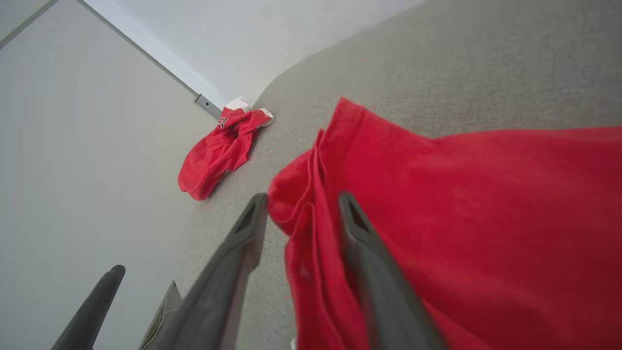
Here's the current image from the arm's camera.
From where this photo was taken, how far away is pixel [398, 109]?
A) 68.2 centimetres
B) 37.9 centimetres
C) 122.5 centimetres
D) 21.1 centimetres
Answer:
D
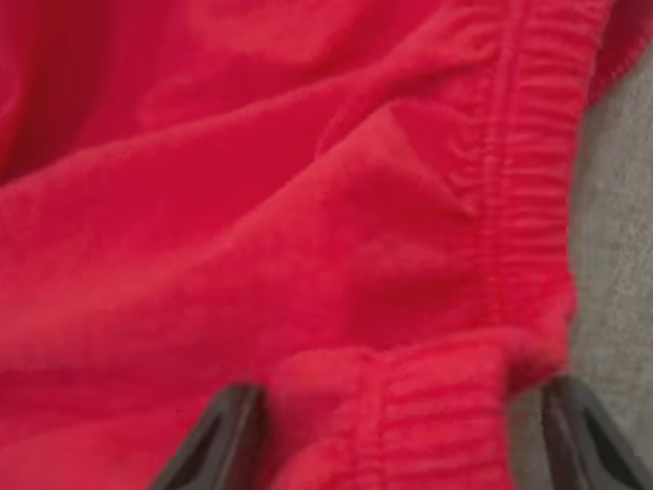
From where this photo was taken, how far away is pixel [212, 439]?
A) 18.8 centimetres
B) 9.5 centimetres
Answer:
B
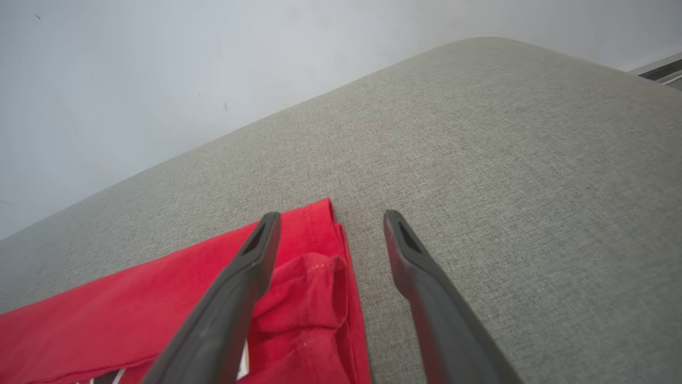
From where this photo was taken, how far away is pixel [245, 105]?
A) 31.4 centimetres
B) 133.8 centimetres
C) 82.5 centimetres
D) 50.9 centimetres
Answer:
D
